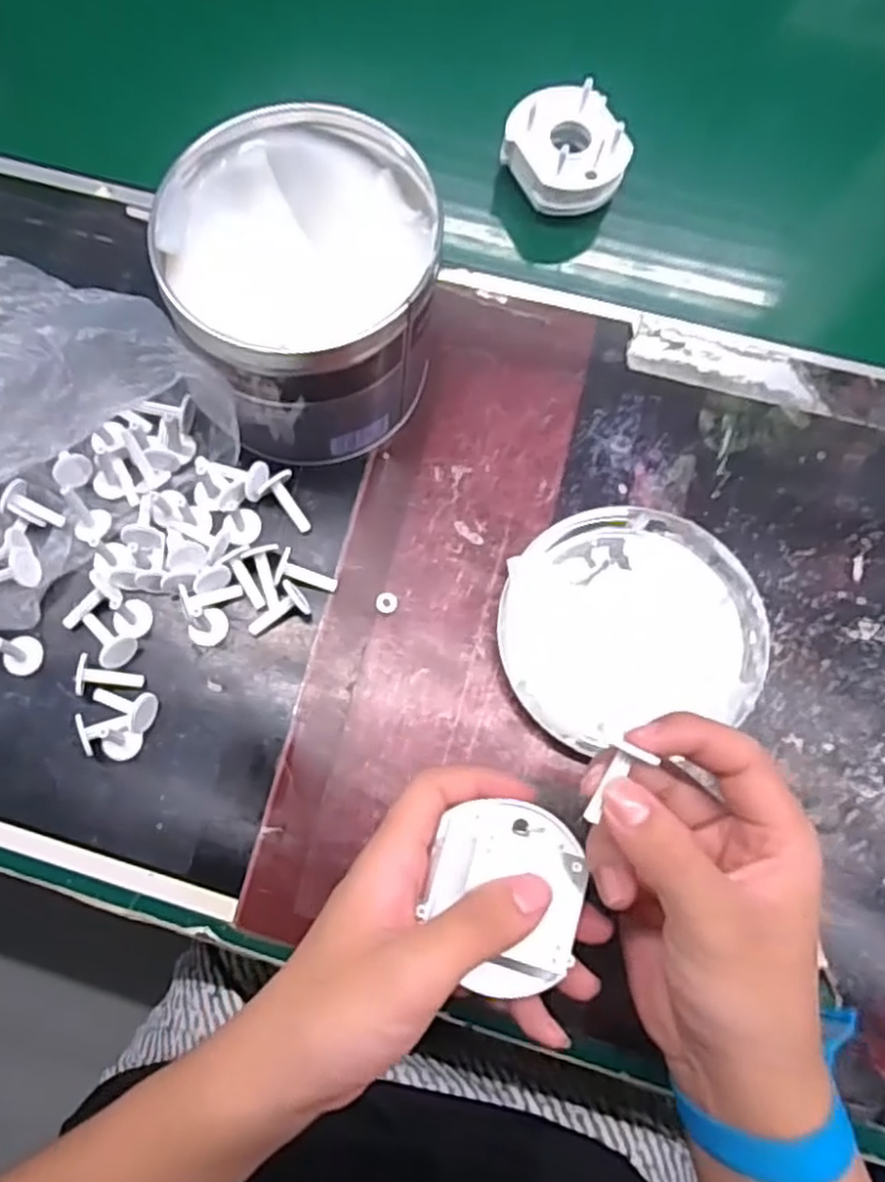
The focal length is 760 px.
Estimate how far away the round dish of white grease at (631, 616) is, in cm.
38.6
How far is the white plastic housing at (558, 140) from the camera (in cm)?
43.2
